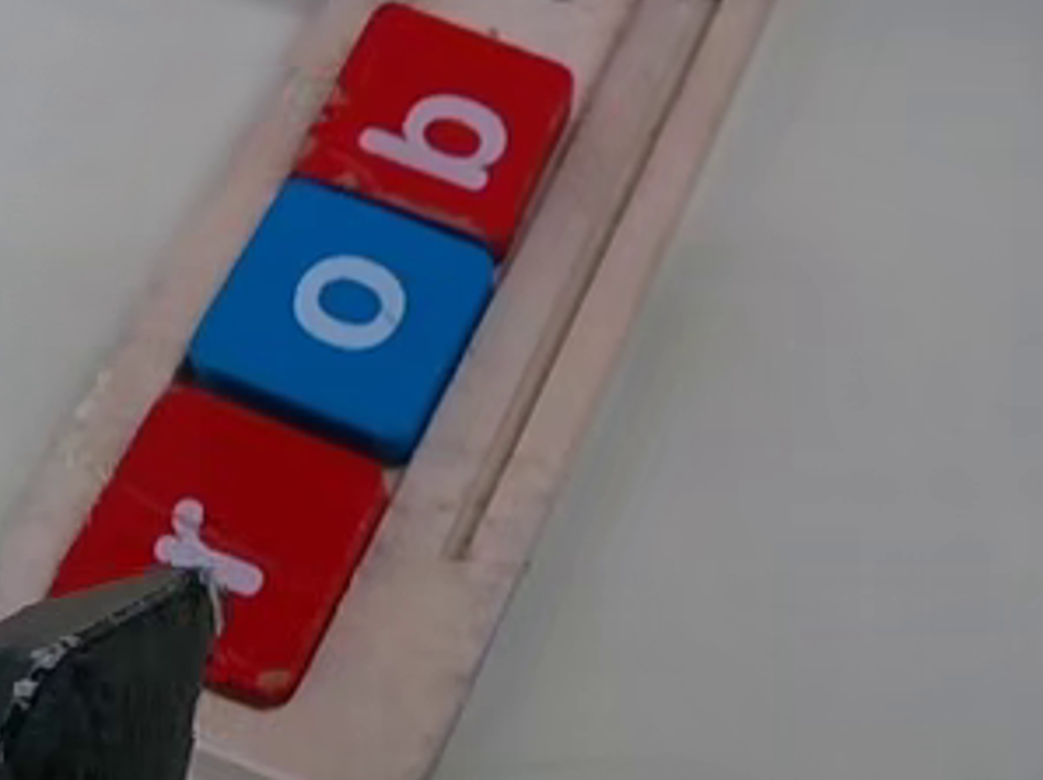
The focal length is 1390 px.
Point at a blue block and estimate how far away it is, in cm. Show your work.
Location: (348, 306)
Edge pixels: (237, 267), (453, 366)
Apparent size = sqrt((453 - 237)**2 + (366 - 267)**2) = 238 px
Real size ~ 3.0 cm
Depth = focal length * real size / apparent size = 1390 * 3.0 / 238 = 17.5 cm
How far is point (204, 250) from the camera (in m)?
0.182
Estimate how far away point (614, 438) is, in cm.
17.3
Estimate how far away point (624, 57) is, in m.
0.198
